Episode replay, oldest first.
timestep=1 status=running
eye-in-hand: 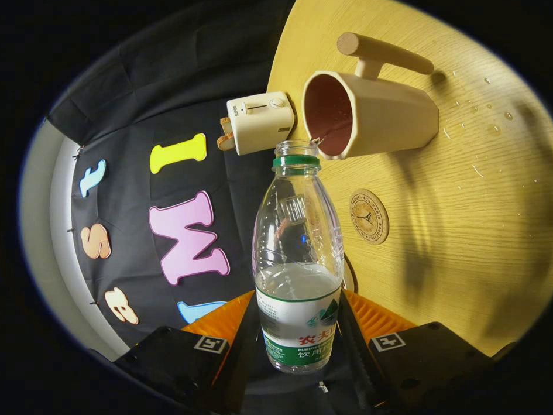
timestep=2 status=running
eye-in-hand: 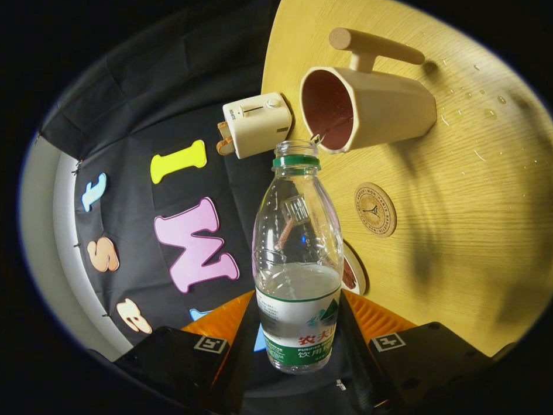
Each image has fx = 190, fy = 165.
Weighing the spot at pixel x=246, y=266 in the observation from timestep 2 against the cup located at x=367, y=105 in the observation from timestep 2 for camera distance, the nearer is the cup located at x=367, y=105 in the observation from timestep 2.
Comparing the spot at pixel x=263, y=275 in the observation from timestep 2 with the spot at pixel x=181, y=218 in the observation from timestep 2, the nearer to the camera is the spot at pixel x=263, y=275 in the observation from timestep 2.
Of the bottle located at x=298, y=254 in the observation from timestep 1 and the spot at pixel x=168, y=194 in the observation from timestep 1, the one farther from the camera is the spot at pixel x=168, y=194 in the observation from timestep 1.
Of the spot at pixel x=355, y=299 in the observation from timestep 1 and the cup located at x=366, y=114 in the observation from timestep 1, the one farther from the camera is the spot at pixel x=355, y=299 in the observation from timestep 1.
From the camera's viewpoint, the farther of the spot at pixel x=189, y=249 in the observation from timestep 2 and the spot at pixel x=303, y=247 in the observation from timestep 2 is the spot at pixel x=189, y=249 in the observation from timestep 2.
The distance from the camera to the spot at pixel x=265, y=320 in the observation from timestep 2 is 106 millimetres.
